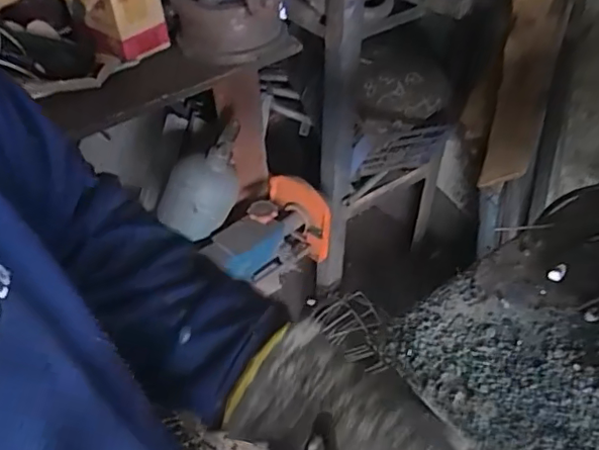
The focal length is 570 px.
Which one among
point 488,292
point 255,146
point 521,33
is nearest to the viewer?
point 488,292

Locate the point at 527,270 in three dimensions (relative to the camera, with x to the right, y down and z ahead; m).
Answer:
(0.215, 0.047, 0.557)

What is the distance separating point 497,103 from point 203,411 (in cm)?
106.7

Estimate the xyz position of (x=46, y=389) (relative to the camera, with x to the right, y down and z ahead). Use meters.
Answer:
(-0.090, 0.059, 0.190)

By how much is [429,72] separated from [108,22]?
2.430ft

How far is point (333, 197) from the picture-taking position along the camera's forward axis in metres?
1.365

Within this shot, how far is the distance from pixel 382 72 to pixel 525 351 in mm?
1115

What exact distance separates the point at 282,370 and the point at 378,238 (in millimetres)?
1499

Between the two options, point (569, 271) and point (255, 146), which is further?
point (255, 146)

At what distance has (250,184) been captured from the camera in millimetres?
1469

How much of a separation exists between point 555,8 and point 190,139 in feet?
2.631

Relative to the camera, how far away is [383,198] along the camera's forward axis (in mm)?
1730

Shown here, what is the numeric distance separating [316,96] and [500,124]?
1.749 ft

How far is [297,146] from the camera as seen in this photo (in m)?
1.694

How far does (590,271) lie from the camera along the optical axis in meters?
0.555

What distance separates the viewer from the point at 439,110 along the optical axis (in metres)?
1.406

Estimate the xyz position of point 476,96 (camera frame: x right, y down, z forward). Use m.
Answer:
(0.360, -0.254, 1.259)

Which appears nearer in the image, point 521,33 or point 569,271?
point 569,271

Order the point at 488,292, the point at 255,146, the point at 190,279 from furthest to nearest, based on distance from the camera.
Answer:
the point at 255,146 → the point at 488,292 → the point at 190,279

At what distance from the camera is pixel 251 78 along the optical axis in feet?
4.009

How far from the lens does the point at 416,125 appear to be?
141.7cm

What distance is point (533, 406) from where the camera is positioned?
1.475ft
